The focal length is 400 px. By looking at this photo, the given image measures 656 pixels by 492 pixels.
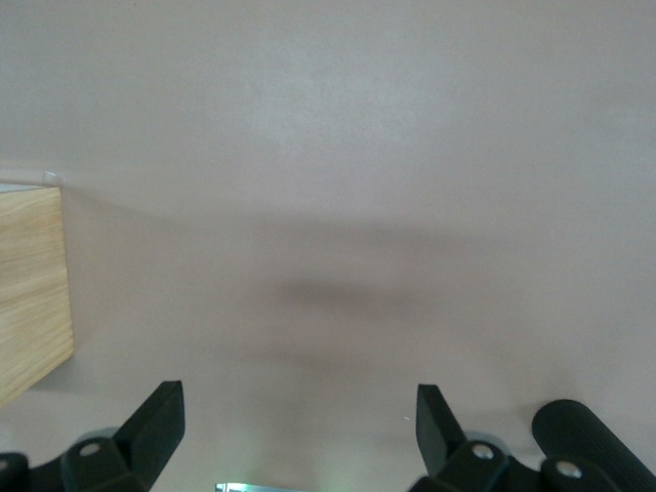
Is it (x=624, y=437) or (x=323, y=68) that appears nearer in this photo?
(x=323, y=68)

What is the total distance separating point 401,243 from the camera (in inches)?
21.81

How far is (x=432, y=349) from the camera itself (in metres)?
0.591

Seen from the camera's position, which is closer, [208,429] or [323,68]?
[323,68]

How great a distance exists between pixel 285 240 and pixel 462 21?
0.359 m

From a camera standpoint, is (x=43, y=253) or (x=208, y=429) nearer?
(x=43, y=253)

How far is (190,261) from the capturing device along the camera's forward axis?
1.864 feet

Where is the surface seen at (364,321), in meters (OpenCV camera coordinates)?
(0.050, 0.108, 0.583)

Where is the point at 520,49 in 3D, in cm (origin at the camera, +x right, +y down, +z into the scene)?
(23.7, -24.8, 49.1)

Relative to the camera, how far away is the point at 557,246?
55.0 centimetres

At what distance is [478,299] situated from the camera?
22.48 inches

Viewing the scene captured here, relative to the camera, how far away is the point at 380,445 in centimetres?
63.2

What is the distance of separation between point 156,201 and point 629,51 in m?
0.642

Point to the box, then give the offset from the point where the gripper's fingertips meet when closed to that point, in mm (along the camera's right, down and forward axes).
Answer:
(31,288), offset (-378, -7, 347)

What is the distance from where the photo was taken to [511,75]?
0.498 meters

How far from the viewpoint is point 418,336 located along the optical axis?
1.923 feet

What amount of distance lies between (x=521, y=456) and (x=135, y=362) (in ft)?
2.060

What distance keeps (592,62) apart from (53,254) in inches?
29.80
